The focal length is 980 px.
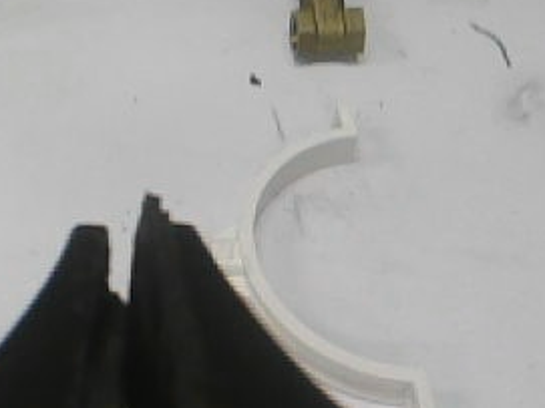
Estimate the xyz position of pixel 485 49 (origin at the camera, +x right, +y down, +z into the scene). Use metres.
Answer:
(0.107, -0.079, 0.515)

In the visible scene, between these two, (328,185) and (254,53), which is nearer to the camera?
(328,185)

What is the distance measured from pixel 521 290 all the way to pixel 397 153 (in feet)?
0.266

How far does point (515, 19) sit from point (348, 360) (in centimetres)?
22.6

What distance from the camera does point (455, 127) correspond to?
0.481 meters

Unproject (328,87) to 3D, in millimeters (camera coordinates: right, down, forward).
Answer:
(28, -57, 490)

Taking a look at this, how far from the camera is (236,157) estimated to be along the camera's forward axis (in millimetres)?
458

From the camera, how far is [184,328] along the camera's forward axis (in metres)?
0.095

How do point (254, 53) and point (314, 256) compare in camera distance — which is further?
point (254, 53)

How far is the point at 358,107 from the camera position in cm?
48.4

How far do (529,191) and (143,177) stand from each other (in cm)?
17.1

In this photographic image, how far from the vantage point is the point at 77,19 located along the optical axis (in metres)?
0.503

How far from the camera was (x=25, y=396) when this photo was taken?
83 mm

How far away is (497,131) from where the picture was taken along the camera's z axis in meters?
0.483

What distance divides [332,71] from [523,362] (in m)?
0.164

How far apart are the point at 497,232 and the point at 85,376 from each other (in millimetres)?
378

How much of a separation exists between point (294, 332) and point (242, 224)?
53mm

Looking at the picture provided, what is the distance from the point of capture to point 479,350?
1.355 ft

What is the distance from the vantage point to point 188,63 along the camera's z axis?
49.0 cm

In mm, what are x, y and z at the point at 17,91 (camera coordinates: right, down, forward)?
(-124, -54, 470)
